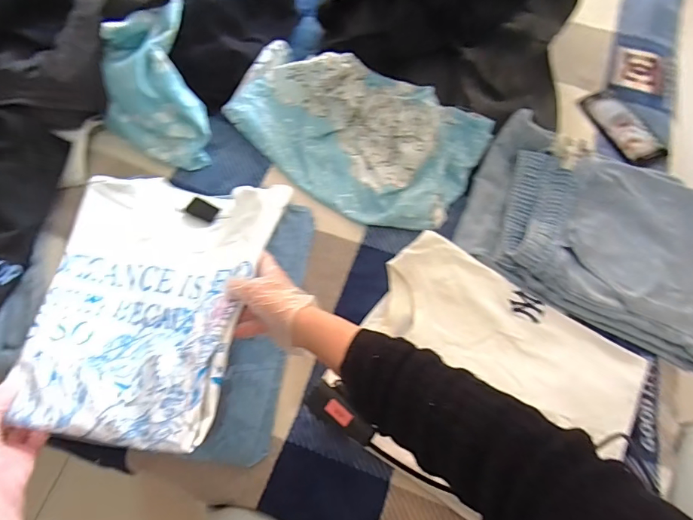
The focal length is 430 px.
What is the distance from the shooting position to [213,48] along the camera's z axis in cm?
65.8

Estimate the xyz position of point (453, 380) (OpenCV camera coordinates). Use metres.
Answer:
(0.084, 0.096, 0.345)

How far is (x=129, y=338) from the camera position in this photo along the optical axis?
53.0 cm

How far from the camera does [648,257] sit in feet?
2.060

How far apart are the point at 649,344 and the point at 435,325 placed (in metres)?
0.288

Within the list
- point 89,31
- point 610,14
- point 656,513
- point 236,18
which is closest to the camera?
point 656,513

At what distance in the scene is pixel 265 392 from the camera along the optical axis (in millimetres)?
533

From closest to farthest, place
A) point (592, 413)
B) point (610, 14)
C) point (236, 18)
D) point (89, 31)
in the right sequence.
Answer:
point (592, 413), point (89, 31), point (236, 18), point (610, 14)

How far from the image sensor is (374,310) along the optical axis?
0.589m

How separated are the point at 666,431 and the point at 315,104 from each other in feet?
2.208

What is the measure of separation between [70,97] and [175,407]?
18.60 inches

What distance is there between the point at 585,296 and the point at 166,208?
1.934 ft

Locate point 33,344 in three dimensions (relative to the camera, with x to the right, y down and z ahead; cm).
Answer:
(-36.2, 9.8, 48.6)

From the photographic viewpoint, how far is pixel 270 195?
0.560m

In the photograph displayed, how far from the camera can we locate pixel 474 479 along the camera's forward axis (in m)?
0.306

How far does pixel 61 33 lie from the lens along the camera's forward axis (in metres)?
0.598

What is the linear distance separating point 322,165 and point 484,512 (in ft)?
1.635

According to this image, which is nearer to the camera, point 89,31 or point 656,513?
point 656,513

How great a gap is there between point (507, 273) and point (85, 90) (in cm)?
66.2

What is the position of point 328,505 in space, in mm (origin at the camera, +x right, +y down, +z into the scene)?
(-21, 290, 507)

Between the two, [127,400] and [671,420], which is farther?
[671,420]

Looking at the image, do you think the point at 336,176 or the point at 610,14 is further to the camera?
the point at 610,14

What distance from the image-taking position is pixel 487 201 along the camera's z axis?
0.644 meters
